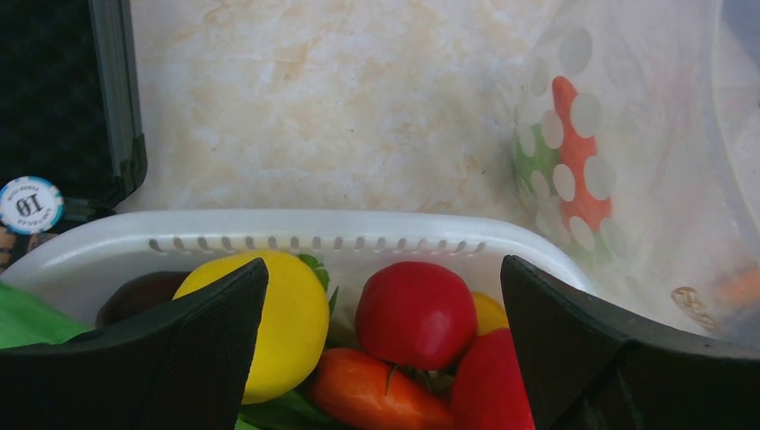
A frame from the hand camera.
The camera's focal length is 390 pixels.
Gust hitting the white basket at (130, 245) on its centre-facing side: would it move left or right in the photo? left
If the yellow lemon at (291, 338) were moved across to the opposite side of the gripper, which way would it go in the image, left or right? right
